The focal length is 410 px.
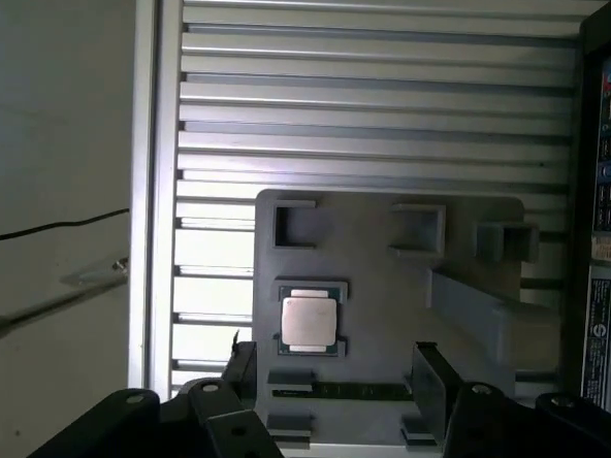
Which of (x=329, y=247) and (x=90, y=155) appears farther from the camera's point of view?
(x=90, y=155)

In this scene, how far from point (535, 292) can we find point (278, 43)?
0.295m

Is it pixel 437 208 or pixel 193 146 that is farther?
pixel 193 146

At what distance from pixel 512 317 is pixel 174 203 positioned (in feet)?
0.850

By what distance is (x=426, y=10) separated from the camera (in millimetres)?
328

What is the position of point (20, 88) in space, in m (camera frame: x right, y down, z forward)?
(-0.807, -0.398, 1.136)

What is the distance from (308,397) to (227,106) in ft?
0.783

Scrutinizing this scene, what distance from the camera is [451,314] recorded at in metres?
0.282

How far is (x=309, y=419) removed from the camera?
0.330 m

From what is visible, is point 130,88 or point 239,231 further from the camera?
point 130,88

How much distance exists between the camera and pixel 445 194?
0.330m

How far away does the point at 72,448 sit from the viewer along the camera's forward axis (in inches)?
3.10

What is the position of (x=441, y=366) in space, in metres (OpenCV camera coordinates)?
(0.042, 0.043, 0.127)

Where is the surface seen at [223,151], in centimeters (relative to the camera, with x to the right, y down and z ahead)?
(-6.7, -6.4, 33.4)

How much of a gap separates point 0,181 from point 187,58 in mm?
1120

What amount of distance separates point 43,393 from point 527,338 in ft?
4.500

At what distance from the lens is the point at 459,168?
1.095ft

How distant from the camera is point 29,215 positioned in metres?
1.146

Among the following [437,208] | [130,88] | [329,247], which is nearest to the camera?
[437,208]

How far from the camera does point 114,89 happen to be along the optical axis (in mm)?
1137

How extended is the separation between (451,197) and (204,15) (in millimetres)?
248

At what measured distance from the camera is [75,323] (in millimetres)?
1154

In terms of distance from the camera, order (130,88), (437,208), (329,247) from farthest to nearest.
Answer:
(130,88), (329,247), (437,208)
